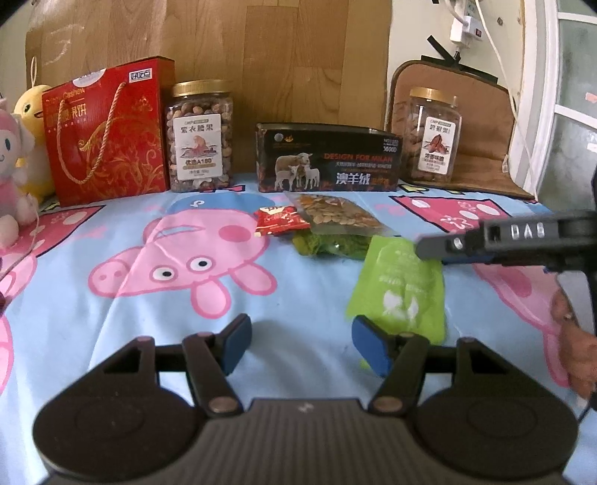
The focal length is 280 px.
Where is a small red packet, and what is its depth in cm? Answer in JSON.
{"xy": [280, 220], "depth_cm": 23.6}
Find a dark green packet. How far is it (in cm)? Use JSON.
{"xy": [328, 246], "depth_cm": 21.9}
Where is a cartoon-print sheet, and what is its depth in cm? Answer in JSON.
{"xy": [111, 335], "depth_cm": 13.9}
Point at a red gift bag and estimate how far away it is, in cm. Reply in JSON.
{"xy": [108, 130], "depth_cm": 27.8}
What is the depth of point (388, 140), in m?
0.344
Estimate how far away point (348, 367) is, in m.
0.140
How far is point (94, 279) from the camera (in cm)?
18.0
